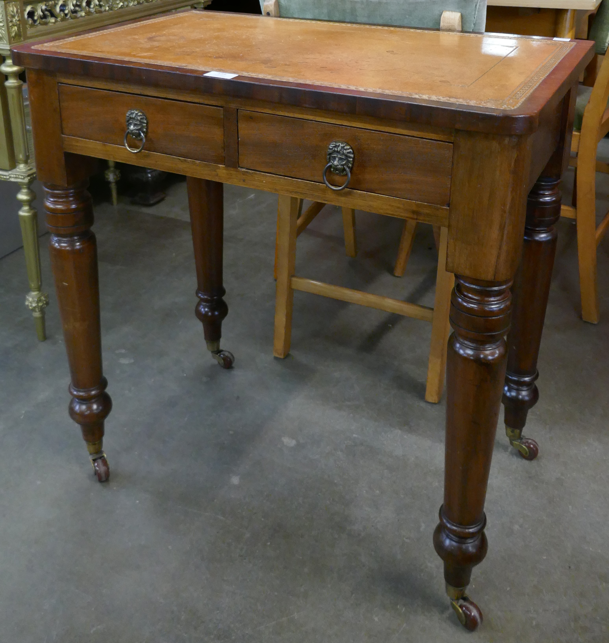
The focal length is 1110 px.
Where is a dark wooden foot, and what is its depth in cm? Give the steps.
Position in the image: (469, 429)
Opposite edges: (461, 622), (482, 283)
Apparent size = sqrt((482 - 461)**2 + (622 - 283)**2) = 340 px
Real size ~ 47.1 cm
Distance from the camera = focal length * real size / apparent size = 1110 * 47.1 / 340 = 153.8 cm
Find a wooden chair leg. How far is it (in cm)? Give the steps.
Position in the image: (439, 325)
Opposite edges: (434, 402), (447, 227)
Apparent size = sqrt((447 - 434)**2 + (402 - 227)**2) = 175 px
Real size ~ 33.7 cm
Distance from the camera = focal length * real size / apparent size = 1110 * 33.7 / 175 = 213.8 cm
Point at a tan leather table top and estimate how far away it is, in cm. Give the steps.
Position in the image: (337, 53)
Opposite edges: (36, 45), (550, 69)
Apparent size = sqrt((550 - 36)**2 + (69 - 45)**2) = 515 px
Real size ~ 77.2 cm
Distance from the camera = focal length * real size / apparent size = 1110 * 77.2 / 515 = 166.4 cm
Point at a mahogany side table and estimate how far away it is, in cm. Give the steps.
Position in the image: (338, 159)
Opposite edges: (13, 51), (550, 263)
Apparent size = sqrt((550 - 13)**2 + (263 - 51)**2) = 577 px
Real size ~ 81.6 cm
Distance from the camera = focal length * real size / apparent size = 1110 * 81.6 / 577 = 157.0 cm
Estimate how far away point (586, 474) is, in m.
1.999
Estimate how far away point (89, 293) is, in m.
1.788
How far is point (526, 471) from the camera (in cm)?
200.6
